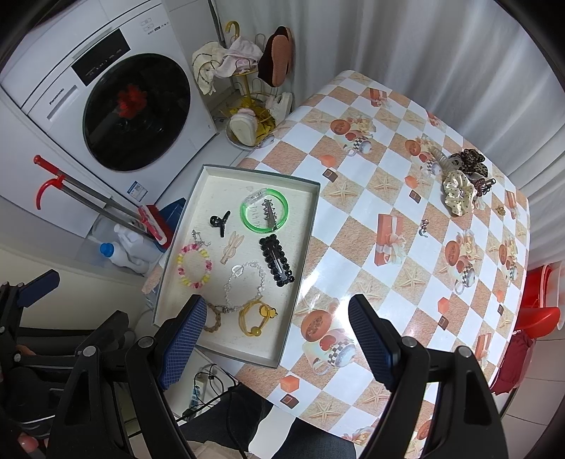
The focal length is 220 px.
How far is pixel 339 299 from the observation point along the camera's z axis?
0.323 meters

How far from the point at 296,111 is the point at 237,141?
74.2 centimetres

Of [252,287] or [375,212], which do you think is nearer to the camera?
[252,287]

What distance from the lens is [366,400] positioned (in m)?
0.269

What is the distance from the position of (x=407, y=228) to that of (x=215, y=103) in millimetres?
1354

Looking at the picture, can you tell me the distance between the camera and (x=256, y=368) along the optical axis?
0.300 metres

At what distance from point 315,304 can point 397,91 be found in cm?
81.4

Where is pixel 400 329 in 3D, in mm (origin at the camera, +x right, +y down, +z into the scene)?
(207, 149, 300)

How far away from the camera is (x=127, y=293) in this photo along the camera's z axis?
74.0 centimetres

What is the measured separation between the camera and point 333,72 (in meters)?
0.685

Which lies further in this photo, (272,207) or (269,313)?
(272,207)

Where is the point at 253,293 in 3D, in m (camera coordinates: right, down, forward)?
(-0.037, 0.081, 0.329)

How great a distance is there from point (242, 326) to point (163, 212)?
0.901 m

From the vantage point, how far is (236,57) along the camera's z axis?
60.9 centimetres

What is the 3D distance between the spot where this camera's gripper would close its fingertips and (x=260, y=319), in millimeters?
209

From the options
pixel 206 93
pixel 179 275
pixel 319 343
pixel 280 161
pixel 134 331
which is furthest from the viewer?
pixel 134 331

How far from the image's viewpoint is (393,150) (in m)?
0.394

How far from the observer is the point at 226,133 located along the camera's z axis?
1108mm

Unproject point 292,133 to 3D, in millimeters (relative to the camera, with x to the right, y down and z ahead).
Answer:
(32, -221, 411)

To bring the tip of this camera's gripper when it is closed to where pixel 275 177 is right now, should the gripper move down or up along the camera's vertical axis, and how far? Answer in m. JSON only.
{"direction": "up", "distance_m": 0.143}

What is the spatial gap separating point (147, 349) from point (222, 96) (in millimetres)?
1524

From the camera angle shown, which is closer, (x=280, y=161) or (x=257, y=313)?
(x=257, y=313)

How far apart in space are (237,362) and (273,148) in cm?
39.1

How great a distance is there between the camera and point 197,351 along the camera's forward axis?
2.722 ft

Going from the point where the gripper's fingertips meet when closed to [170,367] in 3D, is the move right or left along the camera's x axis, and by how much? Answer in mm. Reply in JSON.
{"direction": "left", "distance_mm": 44}

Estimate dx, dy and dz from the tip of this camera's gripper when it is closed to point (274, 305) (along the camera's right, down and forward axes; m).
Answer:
(-0.004, 0.063, 0.194)

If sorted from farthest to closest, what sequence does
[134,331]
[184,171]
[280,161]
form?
1. [184,171]
2. [134,331]
3. [280,161]
